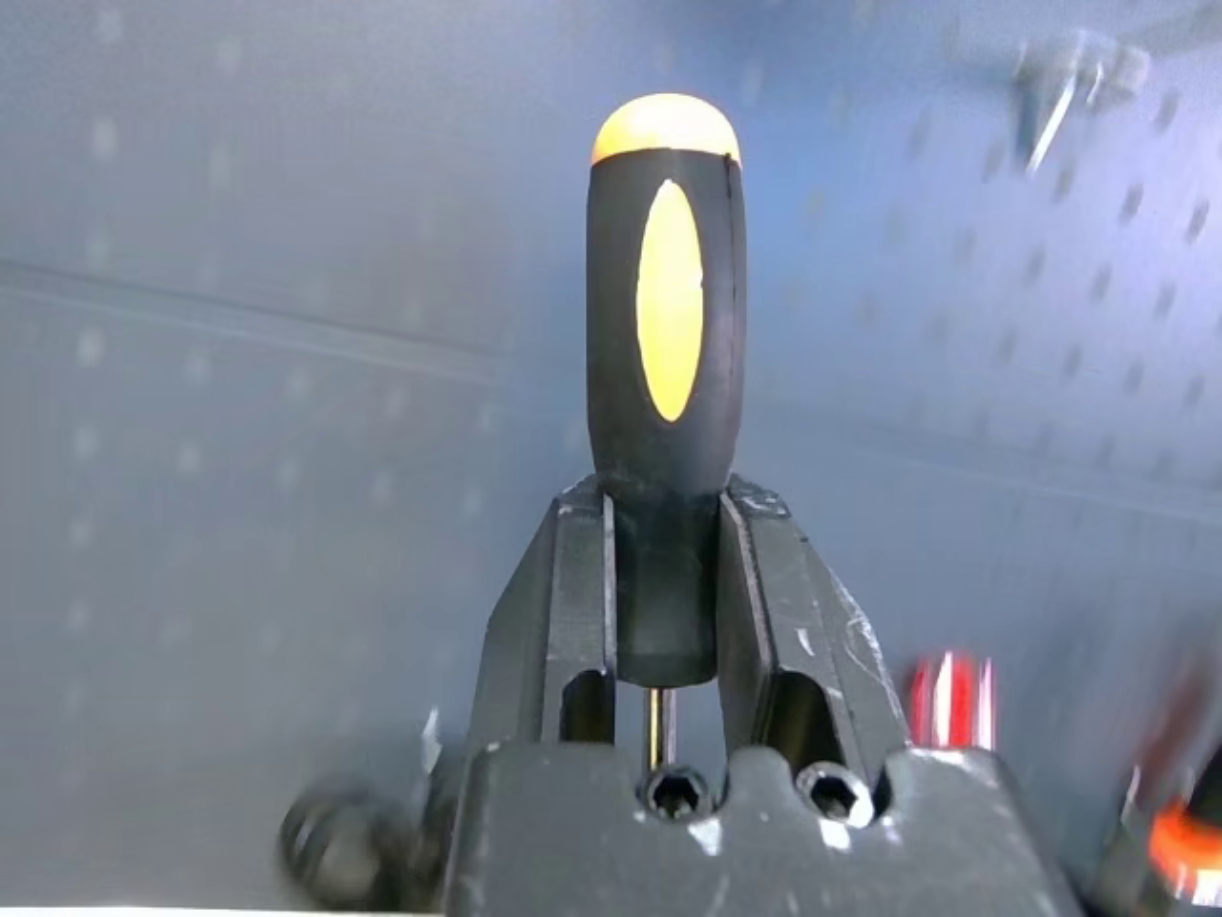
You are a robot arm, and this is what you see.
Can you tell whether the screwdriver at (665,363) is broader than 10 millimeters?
Yes

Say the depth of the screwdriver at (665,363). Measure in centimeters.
I'd estimate 10 centimeters.

